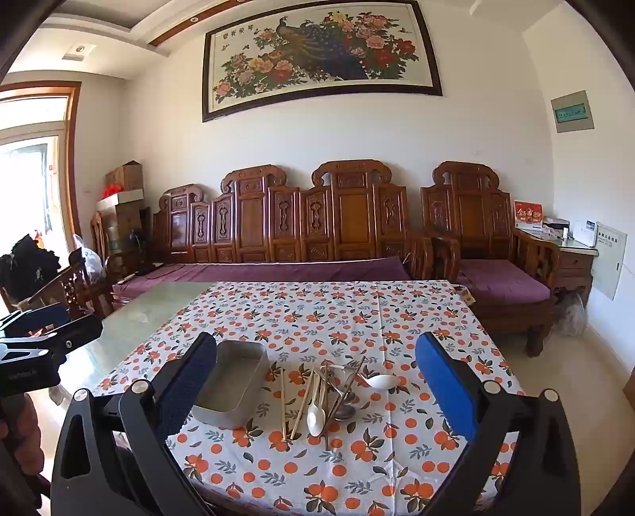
Question: distance from the armchair at (495,278) to the white plastic spoon at (316,413)?
[1] 116.5 cm
[2] 74.2 cm
Answer: [1]

Question: Check which of the armchair at (495,278) and the white plastic spoon at (316,413) is farther from the camera.
[1] the white plastic spoon
[2] the armchair
Answer: [2]

Question: Of the two, the metal spoon at (344,411) and the empty grey metal tray at (232,390), which is closest to the camera?
[1] the empty grey metal tray
[2] the metal spoon
Answer: [2]

Question: How much distance separates the camera from pixel (178,416)?
[1] 6.8 cm
[2] 4.2 cm
Answer: [1]

Question: Between pixel (499,182) and the tablecloth at (357,310), which is nearer the lens?
[1] the tablecloth at (357,310)
[2] pixel (499,182)
Answer: [1]

Question: How distant is the tablecloth at (357,310) from pixel (147,103)?
[1] 144.5 cm
[2] 269.3 cm
Answer: [2]

Question: Tell me the distance from the viewpoint to pixel (459,185).
[1] 71.5 cm
[2] 19.6 cm
[3] 136.4 cm
[4] 37.5 cm
Answer: [3]

Question: Please tell me whether pixel (147,103) or pixel (412,255) is farther from the camera.
[1] pixel (412,255)
[2] pixel (147,103)
Answer: [2]

